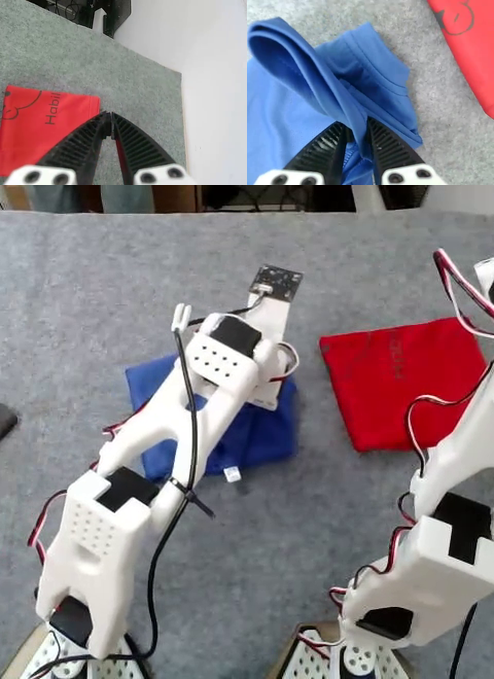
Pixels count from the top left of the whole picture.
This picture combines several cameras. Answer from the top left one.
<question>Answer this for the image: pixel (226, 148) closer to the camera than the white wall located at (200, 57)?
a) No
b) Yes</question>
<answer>b</answer>
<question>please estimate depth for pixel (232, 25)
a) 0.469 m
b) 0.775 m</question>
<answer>a</answer>
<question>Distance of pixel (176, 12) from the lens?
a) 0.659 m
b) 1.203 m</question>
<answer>a</answer>
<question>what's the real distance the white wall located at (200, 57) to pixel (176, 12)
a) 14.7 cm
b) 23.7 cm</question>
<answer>b</answer>
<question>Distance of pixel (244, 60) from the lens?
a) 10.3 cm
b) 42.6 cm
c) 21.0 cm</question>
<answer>b</answer>
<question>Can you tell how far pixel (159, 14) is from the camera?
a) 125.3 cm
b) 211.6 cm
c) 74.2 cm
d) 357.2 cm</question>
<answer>c</answer>
